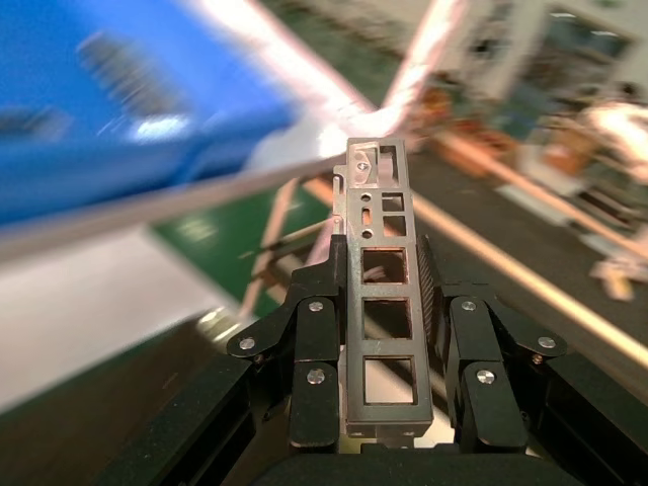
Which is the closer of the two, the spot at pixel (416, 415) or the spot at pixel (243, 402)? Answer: spot at pixel (243, 402)
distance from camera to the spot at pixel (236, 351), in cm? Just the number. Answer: 10.5
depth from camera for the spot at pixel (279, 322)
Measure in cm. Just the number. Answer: 11.8
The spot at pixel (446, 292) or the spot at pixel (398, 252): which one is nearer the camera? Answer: spot at pixel (446, 292)
